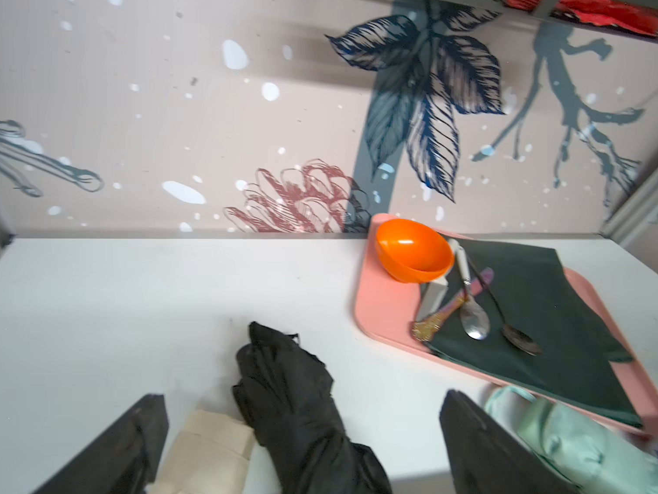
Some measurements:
From the camera, how far is pixel (173, 8)? Roughly is fine. Say it as you would aloud.
Answer:
Thirty-two centimetres
Depth to pixel (39, 114), please. Roughly is fine. Say it as you would aloud.
Answer:
Thirty-four centimetres
what depth is pixel (454, 104) at
Roughly is fine. Say it as you would aloud.
Answer:
Forty-nine centimetres
Please report the distance between the lens and pixel (595, 138). Roughly is fine. Say it as you would aloud.
Answer:
Sixty centimetres
quick q: pixel (419, 282) under 54 centimetres from the cam?
Answer:
Yes
Does pixel (643, 108) lie beyond 30 centimetres of the camera?
Answer:
Yes
